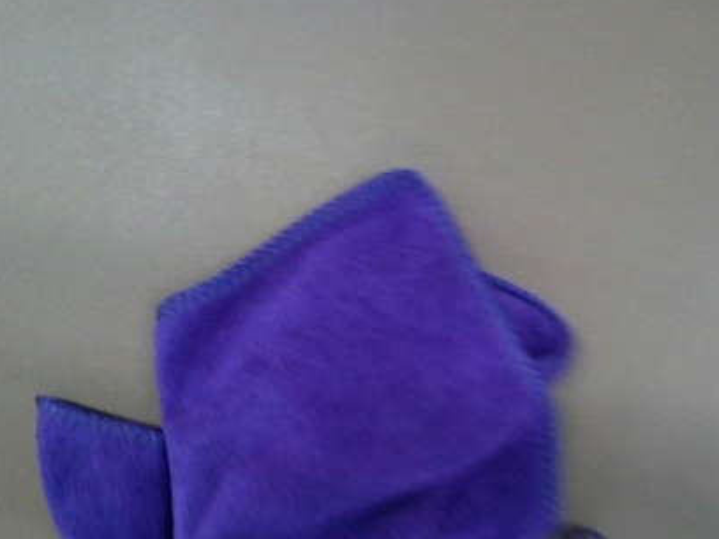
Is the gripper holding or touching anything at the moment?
No gripper can be clearly seen in the photo, so I can't tell whether it is holding or touching anything.
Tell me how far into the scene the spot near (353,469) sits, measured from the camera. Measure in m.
0.198 metres
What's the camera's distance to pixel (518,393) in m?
0.197 metres
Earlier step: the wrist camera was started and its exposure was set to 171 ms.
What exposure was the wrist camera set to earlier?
The wrist camera's exposure was set to 171 ms.
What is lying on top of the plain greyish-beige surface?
A purple cloth is lying on the greyish-beige surface.
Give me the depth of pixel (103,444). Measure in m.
0.215 metres
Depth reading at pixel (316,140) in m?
0.225 metres
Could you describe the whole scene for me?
A purple cloth with stitched edges lies crumpled or folded on a plain greyish-beige surface. The cloth fills the lower middle of the view, with corners sticking out on either side. The picture is a little blurry, and a small dark object just peeks in at the bottom edge.
